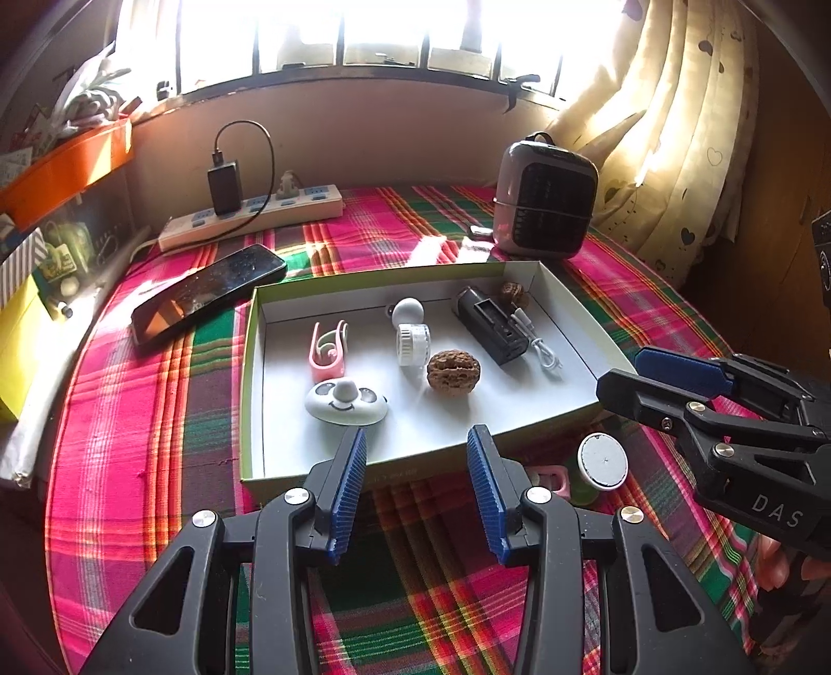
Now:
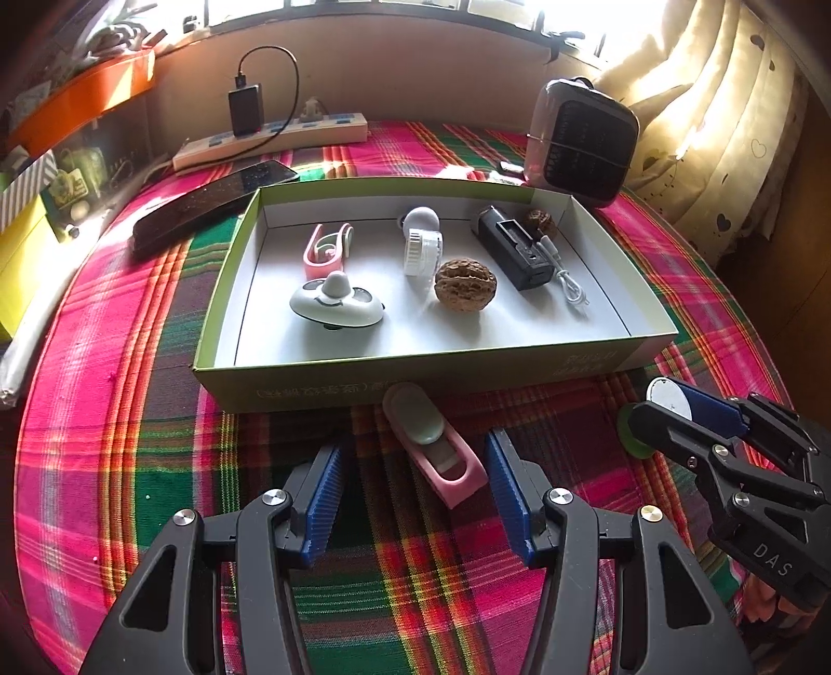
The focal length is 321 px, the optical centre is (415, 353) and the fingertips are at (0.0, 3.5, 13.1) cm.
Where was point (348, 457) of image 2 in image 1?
[376, 532]
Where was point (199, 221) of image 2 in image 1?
[198, 315]
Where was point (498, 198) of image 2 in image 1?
[473, 275]
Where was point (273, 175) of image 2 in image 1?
[261, 263]
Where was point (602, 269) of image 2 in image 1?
[572, 329]
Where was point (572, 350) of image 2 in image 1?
[550, 423]
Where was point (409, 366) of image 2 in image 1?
[420, 461]
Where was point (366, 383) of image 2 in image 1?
[384, 475]
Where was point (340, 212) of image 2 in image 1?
[332, 304]
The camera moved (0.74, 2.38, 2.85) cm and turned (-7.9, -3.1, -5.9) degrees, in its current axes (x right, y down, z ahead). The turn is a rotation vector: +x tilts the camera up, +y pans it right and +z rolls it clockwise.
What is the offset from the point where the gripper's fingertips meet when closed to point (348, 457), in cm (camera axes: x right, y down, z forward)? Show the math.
Match in image 1: (376, 532)
Lens distortion: too large to triangulate
Depth by eye: about 12.0 cm
Right of the camera: about -2.6 cm
Down from the camera: about 4.1 cm
Offset = (right, down, depth) - fingertips = (-2.6, 4.1, 12.0) - (0.0, 3.5, 13.1) = (-2.6, 0.6, -1.1) cm
Would the fingertips close on that exact spot? maybe
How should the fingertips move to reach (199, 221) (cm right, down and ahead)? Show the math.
Match in image 1: (198, 315)
Lens distortion: too large to triangulate
Depth by eye: about 19.8 cm
Right of the camera: about -17.3 cm
Down from the camera: about -10.5 cm
Offset = (right, down, depth) - fingertips = (-17.3, -10.5, 19.8) - (0.0, 3.5, 13.1) = (-17.3, -14.0, 6.7) cm
Would the fingertips close on that exact spot? no
